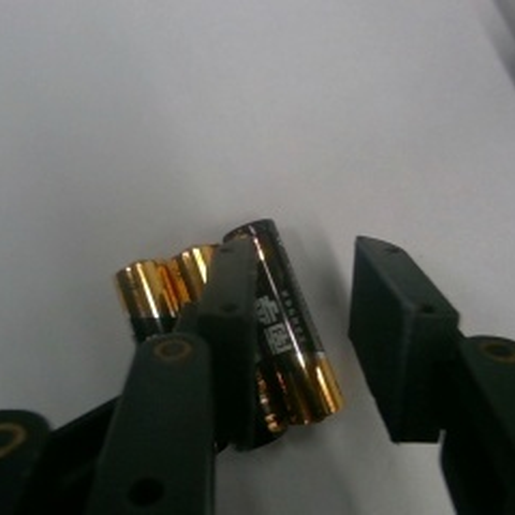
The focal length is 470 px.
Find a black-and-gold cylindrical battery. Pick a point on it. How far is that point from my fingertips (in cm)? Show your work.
Where the fingertips would meet: at (297, 284), depth ≈ 11.2 cm
Black-and-gold cylindrical battery: at (290, 348), depth ≈ 10.9 cm
Ahead = object depth − fingertip depth = 10.9 − 11.2 = -0.3 cm
Right of the fingertips ≈ -0.2 cm
Down from the fingertips ≈ 1.5 cm
Distance = √(ahead² + right² + down²) = √((-0.3)² + (-0.2)² + 1.5²) = 1.5 cm
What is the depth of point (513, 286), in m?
0.122
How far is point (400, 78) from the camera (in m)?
0.131
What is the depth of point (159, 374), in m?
0.065
